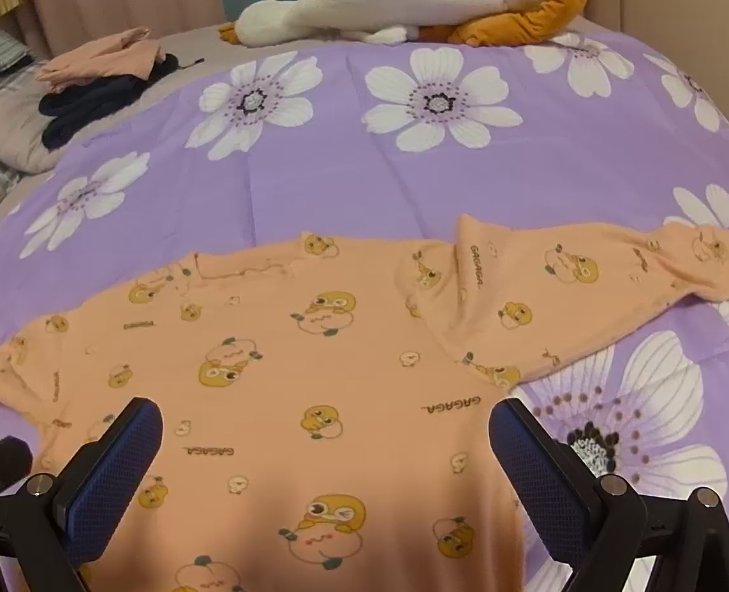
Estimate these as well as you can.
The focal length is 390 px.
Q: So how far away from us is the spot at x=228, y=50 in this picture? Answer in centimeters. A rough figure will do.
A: It's roughly 80 cm from the lens.
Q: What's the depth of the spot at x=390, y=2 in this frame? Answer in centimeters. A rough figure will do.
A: The depth is 56 cm.
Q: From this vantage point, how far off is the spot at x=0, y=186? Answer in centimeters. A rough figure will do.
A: The camera is 61 cm from the spot at x=0, y=186.
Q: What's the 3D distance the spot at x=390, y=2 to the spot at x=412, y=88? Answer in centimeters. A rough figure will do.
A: They're about 20 cm apart.
